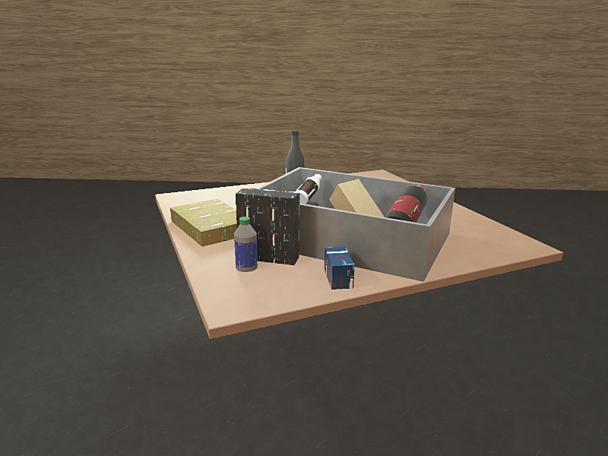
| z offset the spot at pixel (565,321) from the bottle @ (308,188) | 0.87 metres. |
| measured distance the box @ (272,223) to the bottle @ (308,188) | 0.31 metres. |
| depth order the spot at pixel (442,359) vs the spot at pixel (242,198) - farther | The spot at pixel (442,359). |
